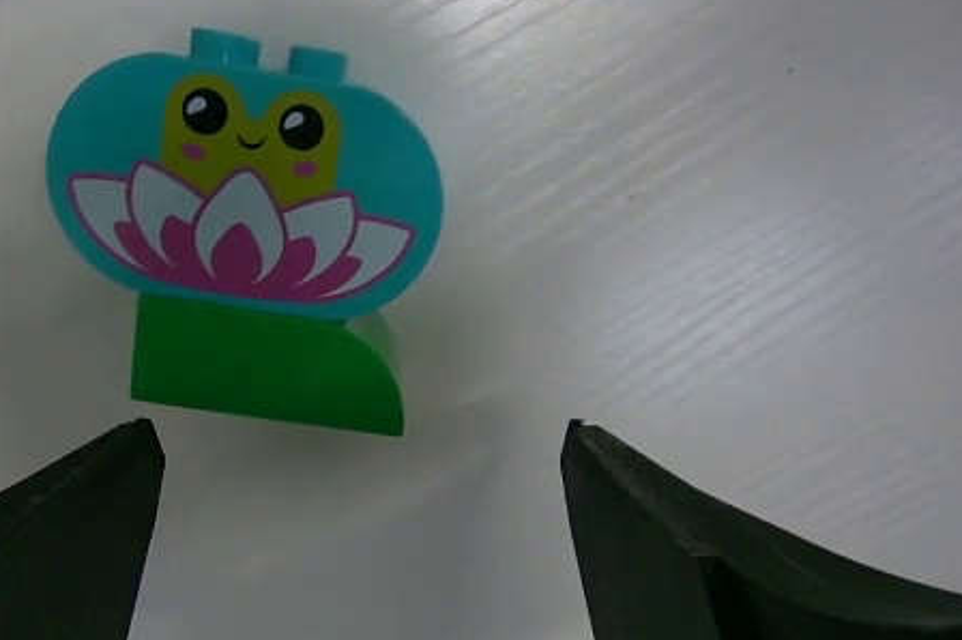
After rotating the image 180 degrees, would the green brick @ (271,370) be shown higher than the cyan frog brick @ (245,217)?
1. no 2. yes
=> 2
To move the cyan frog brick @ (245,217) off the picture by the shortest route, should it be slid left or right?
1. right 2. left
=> 2
